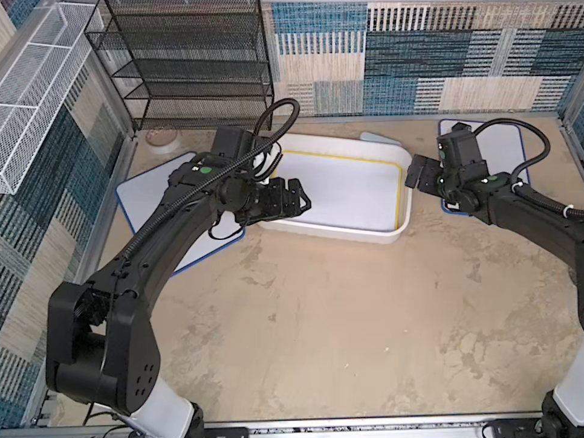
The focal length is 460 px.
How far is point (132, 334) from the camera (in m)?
0.434
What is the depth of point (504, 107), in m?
1.263
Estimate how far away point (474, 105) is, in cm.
126.0
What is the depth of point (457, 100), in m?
1.242
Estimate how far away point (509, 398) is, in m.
0.804
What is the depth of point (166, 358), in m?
0.842
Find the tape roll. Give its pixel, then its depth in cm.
(162, 141), 118.5 cm
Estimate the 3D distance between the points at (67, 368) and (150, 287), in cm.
10.8
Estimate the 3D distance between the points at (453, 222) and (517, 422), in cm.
40.3
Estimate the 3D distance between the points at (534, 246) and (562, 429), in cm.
40.7
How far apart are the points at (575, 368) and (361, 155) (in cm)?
64.8
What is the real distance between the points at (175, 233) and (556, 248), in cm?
46.8
